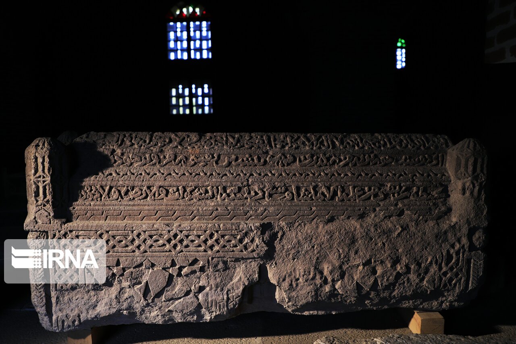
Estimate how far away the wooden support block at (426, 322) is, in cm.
198.6
